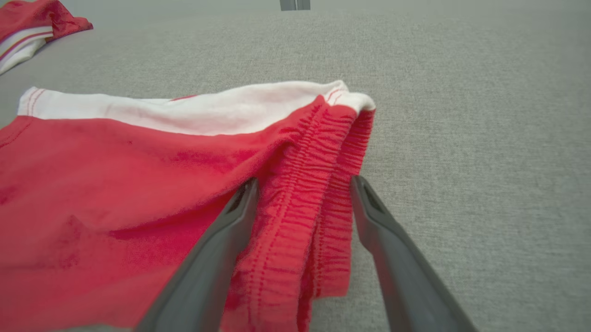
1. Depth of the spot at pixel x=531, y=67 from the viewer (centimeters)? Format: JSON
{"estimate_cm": 18.7}
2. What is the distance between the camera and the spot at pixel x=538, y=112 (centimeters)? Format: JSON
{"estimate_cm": 15.8}
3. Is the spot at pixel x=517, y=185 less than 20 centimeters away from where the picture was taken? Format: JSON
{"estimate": true}
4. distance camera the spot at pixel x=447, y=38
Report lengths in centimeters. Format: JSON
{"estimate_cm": 22.0}
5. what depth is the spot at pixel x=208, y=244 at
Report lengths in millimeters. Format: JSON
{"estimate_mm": 71}
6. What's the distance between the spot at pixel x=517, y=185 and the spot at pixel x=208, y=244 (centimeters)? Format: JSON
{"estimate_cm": 17.2}
